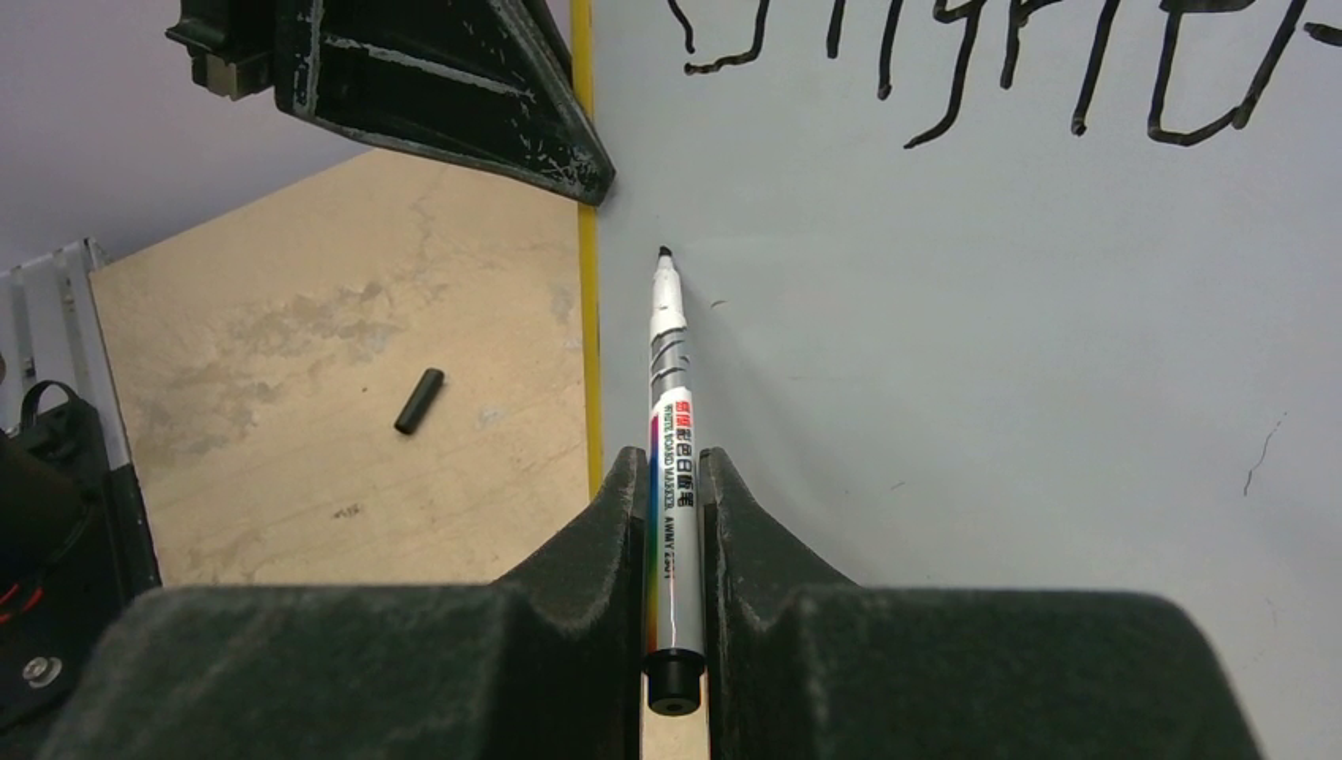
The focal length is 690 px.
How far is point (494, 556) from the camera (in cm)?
33.5
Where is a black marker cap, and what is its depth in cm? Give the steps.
Pixel: (418, 402)
Endpoints: (401, 432), (438, 369)
Size in the image = √((438 - 401)² + (432 - 369)²) = 73 px
Actual size ≈ 4.3 cm
Depth = focal length × actual size / size in the image = 690 × 4.3 / 73 = 40.6 cm
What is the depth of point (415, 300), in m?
0.46
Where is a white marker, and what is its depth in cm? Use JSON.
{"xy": [671, 357], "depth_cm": 16.8}
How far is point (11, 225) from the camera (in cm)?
49.9
